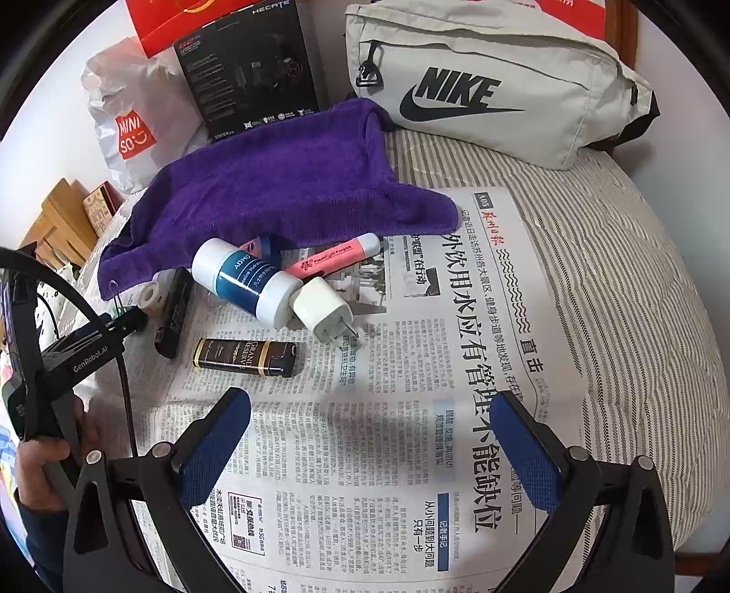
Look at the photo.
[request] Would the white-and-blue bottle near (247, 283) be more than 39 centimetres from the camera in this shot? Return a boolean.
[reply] false
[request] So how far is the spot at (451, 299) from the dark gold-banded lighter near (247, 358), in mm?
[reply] about 137 millimetres
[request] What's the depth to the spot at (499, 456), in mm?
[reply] about 126 millimetres
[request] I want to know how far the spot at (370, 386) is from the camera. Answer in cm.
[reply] about 15.5 centimetres
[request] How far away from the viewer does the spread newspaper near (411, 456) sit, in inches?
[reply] about 5.2 inches
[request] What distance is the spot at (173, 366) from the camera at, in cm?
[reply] about 17.7 centimetres
